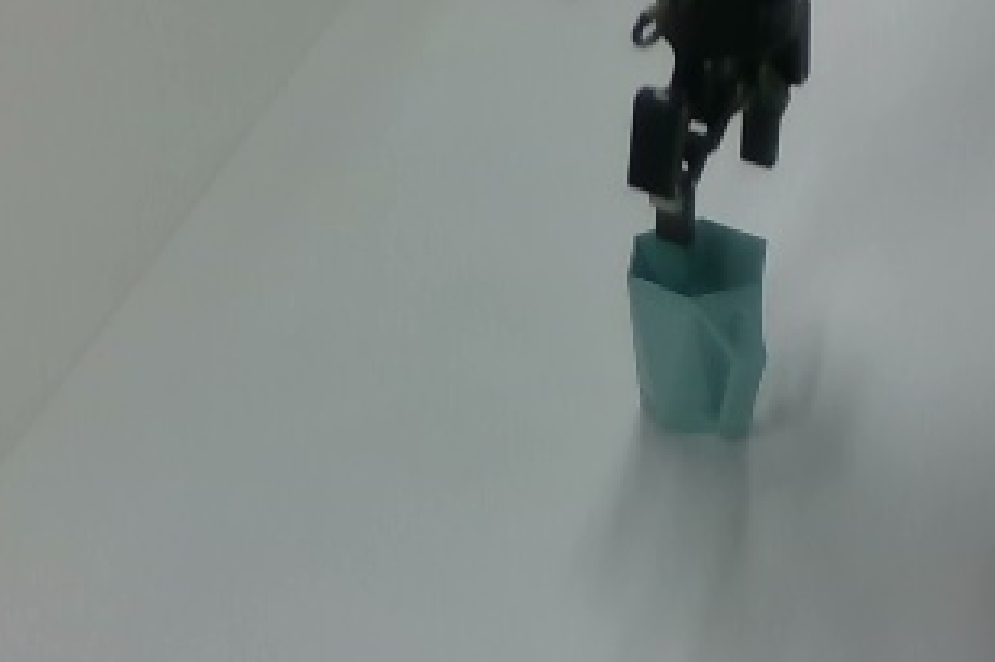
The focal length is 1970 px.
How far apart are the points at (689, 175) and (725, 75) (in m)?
0.06
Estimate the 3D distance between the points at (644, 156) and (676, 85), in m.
0.04
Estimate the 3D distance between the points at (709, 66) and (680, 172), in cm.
5.8
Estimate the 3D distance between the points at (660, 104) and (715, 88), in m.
0.04
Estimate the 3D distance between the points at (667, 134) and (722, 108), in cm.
4.3
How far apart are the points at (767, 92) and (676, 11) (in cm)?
10.1
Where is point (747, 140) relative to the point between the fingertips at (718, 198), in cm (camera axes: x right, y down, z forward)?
2.1, -3.6, 2.0
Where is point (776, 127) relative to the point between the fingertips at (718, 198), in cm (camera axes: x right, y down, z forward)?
3.4, -4.1, 0.2
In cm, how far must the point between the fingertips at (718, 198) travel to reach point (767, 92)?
6.8
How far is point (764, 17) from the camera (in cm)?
102.3
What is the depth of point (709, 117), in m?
1.07
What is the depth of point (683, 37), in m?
1.04
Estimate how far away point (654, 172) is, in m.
1.06
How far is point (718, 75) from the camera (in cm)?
105.6
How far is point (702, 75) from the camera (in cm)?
104.6
